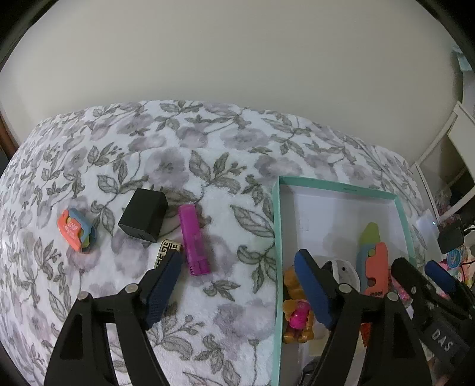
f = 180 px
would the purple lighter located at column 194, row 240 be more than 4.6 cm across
No.
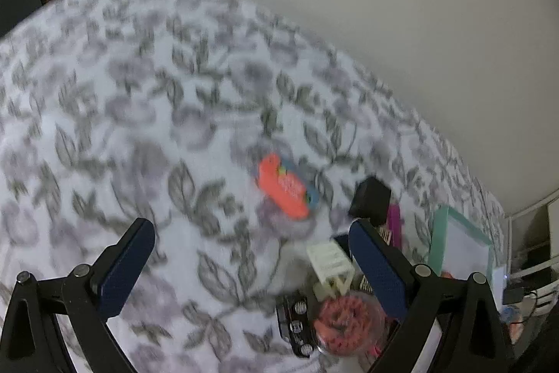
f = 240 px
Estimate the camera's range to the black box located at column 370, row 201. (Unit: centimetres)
23.2 cm.
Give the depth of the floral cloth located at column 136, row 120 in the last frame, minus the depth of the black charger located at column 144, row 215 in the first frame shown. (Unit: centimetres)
7.1 cm.
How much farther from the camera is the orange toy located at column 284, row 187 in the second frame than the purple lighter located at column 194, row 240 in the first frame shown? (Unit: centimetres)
4.3 cm.
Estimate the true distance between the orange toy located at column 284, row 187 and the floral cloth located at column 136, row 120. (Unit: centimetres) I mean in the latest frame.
17.4 cm.
